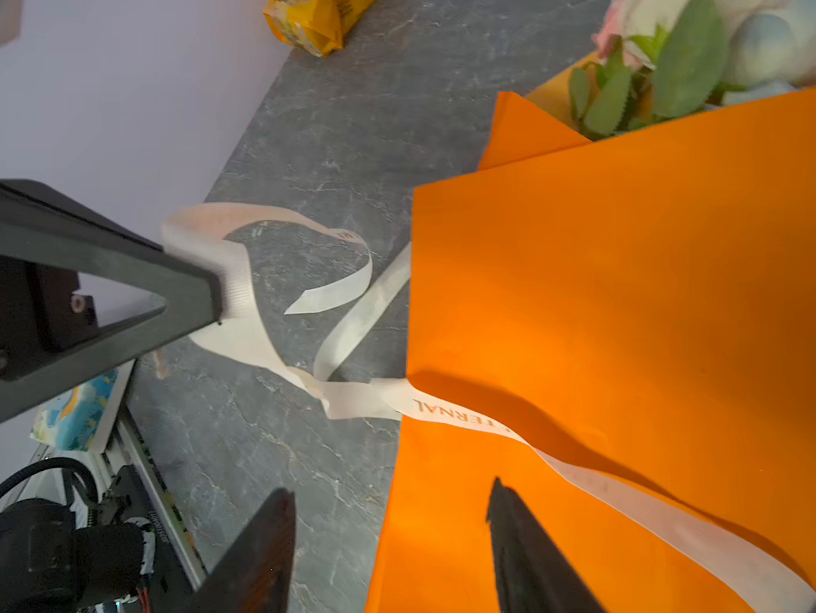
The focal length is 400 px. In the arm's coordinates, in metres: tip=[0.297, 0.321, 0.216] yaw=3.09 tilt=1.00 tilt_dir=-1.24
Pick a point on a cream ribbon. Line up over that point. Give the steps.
Cream ribbon: at (782, 598)
Where the gripper would land: (536, 489)
Offset right in the picture ≈ 0.095 m
Offset up in the picture ≈ -0.040 m
Picture right, in the arm's axes = (cos(yaw), sin(yaw)) = (cos(3.09), sin(3.09)) = (-0.999, 0.052)
Picture up, in the arm's axes = (-sin(yaw), cos(yaw)) = (-0.052, -0.999)
Move = offset right × picture right + offset up × picture up = 0.095 × (-0.999, 0.052) + (-0.040) × (-0.052, -0.999) = (-0.093, 0.045) m
Goal = tip + move = (0.297, 0.321) + (-0.093, 0.045) = (0.204, 0.366) m
Distance to move = √((-0.093)² + 0.045²) = 0.103 m
Lined up before moving (within 0.02 m)? 0.103 ≥ 0.02, so no
